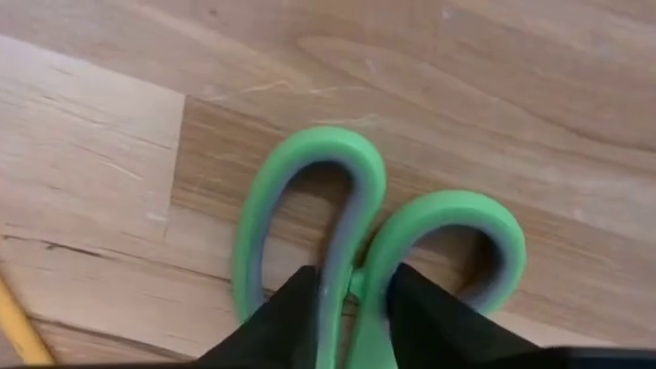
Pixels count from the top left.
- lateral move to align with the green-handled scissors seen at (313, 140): 1 cm left
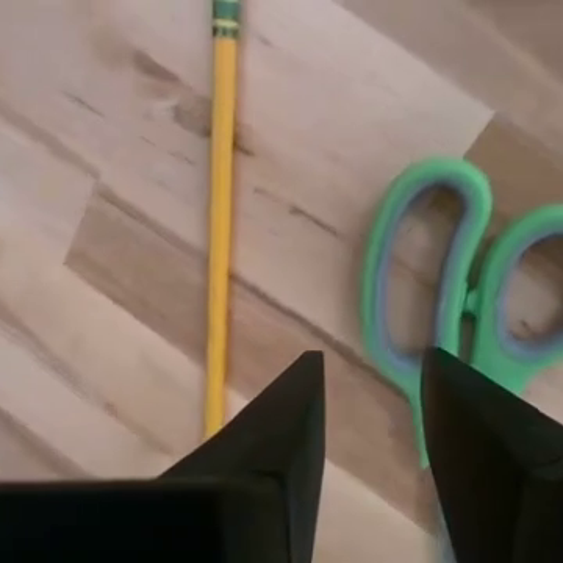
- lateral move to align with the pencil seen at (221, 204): 4 cm left
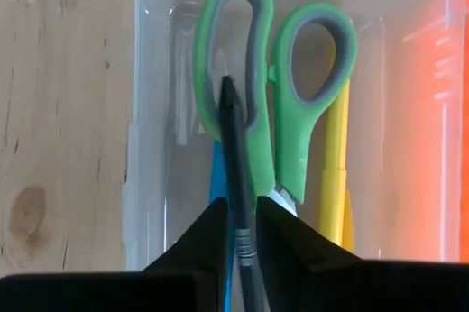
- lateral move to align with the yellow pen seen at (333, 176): 5 cm right
